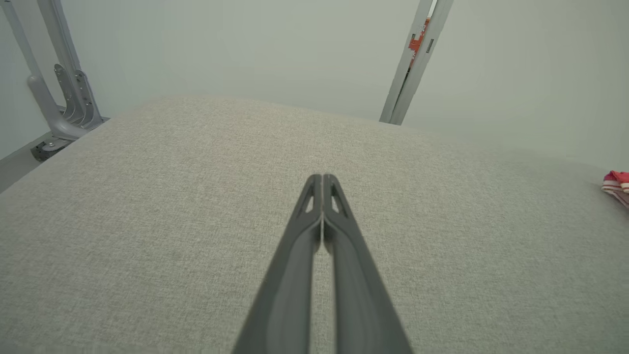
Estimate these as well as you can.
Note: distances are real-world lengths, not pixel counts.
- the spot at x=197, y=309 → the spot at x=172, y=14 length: 75.8 cm.
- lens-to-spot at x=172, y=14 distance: 62.9 cm.
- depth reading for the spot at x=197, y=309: 16.1 cm.
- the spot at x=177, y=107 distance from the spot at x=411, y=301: 41.3 cm.
